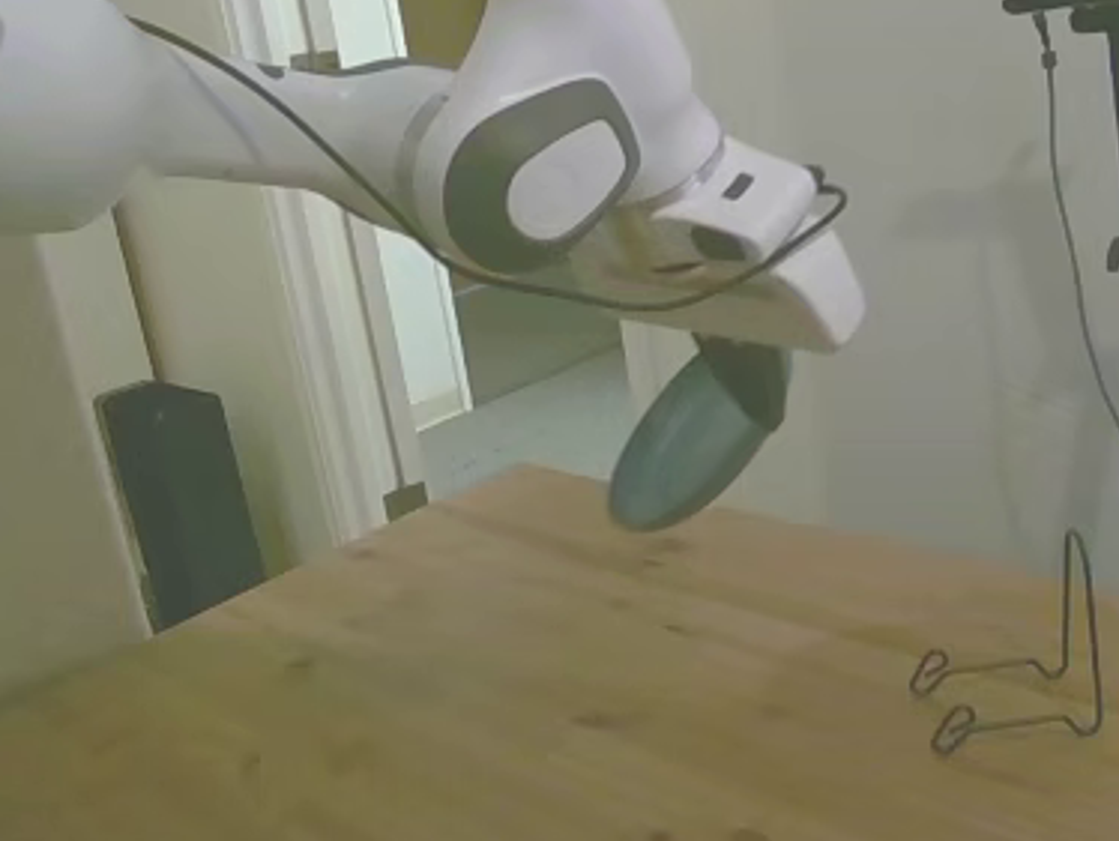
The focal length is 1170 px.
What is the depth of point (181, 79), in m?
0.55
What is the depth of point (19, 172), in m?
0.43
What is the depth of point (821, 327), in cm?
65.8
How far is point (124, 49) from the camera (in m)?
0.46
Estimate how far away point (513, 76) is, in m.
0.57
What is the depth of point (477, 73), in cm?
57.0
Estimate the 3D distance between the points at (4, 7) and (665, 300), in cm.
40.2
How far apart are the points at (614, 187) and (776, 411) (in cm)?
24.7
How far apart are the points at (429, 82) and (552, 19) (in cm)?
8.2
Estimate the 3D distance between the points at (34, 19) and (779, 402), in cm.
49.1
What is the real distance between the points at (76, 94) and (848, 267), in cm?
39.4
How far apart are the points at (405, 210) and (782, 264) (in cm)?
19.9
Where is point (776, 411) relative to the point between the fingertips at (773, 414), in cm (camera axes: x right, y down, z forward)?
0.1, -0.3, -1.6
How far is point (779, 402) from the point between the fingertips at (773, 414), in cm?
1.8
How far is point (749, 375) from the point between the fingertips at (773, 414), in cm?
5.3
